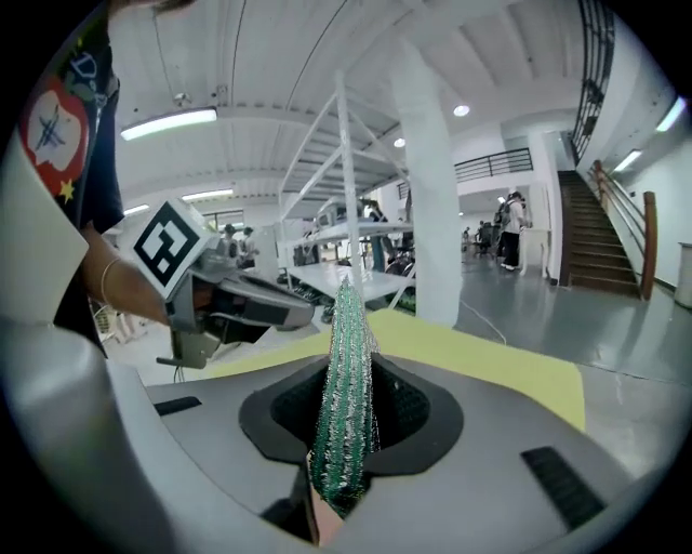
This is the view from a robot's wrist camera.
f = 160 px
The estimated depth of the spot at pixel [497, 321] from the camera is 40in.
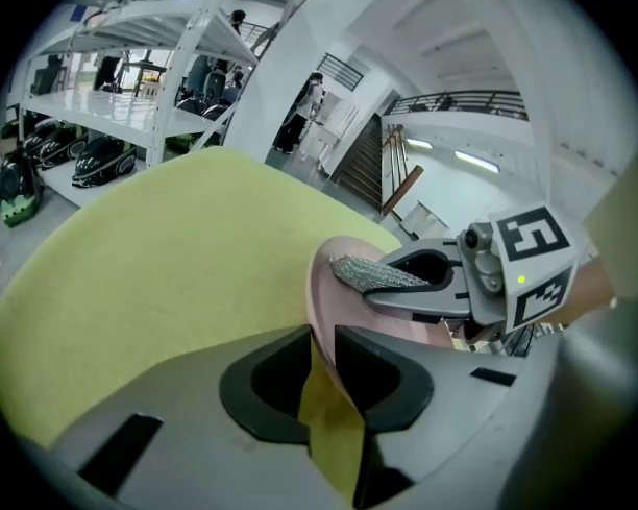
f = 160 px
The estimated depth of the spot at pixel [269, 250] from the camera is 7in.
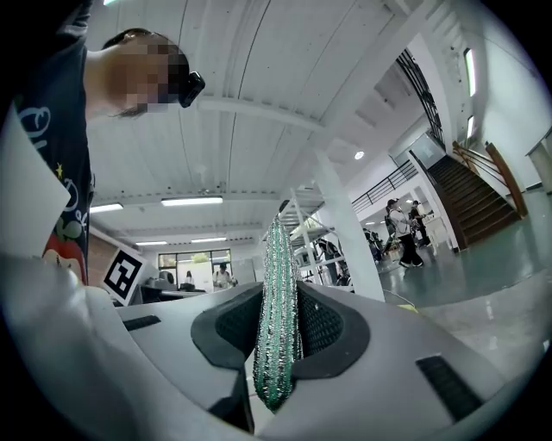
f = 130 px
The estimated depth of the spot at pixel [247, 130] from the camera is 64in.
